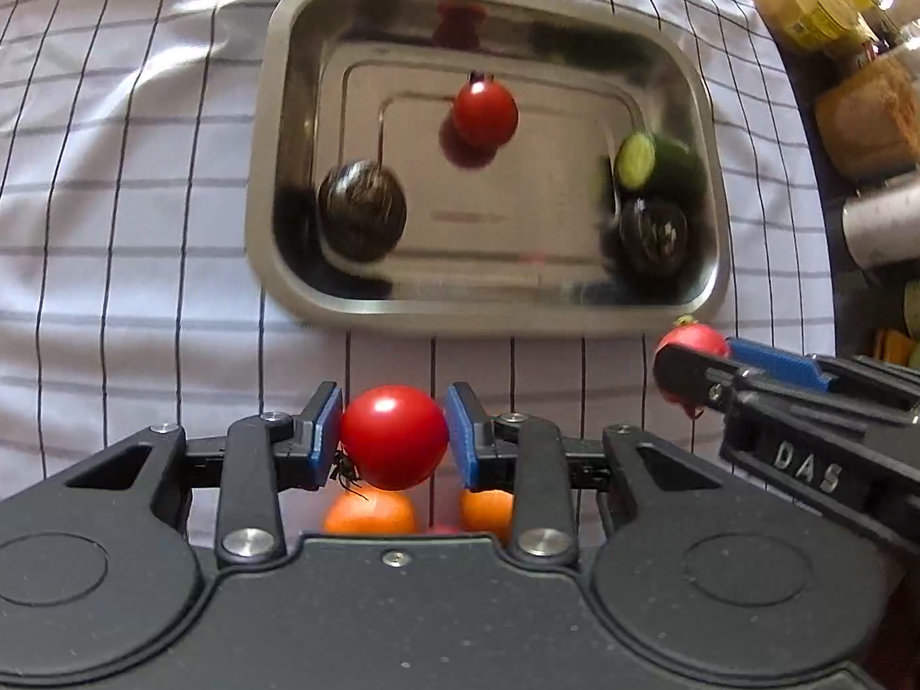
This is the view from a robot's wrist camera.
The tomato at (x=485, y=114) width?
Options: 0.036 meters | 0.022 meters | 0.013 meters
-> 0.036 meters
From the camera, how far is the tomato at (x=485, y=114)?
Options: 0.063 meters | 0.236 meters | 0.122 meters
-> 0.236 meters
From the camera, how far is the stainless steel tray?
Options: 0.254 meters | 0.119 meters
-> 0.254 meters
